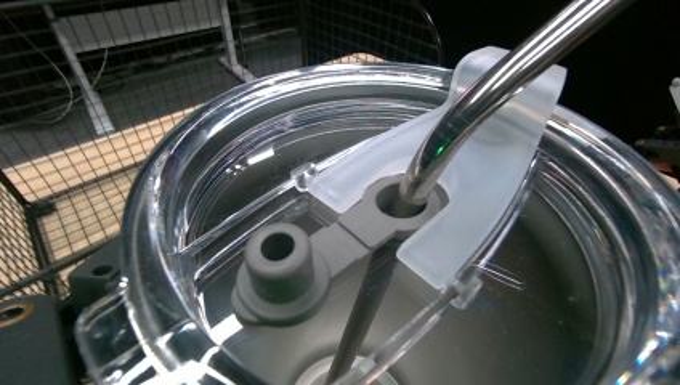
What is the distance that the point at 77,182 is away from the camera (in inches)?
14.78

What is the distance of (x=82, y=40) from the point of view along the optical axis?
62.72 inches

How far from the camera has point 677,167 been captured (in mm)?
330

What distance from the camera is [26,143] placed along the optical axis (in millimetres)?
1448

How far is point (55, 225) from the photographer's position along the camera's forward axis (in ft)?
1.099

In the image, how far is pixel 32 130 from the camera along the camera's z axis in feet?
4.975

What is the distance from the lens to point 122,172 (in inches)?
15.36
